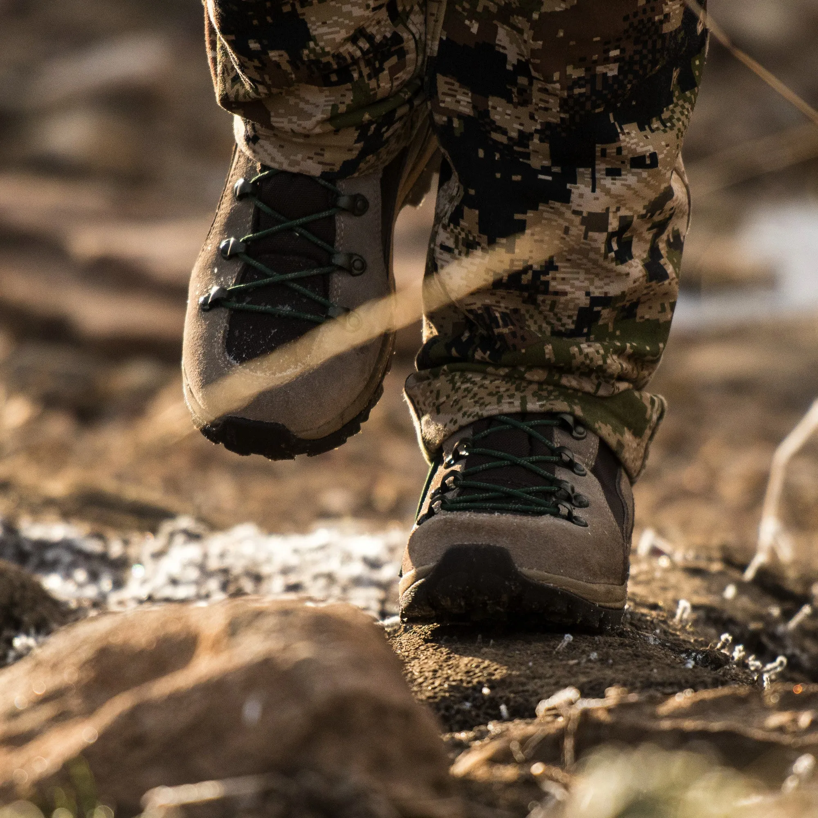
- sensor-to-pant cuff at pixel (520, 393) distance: 832 millimetres
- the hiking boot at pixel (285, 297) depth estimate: 864 millimetres
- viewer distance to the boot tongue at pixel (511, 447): 822 millimetres
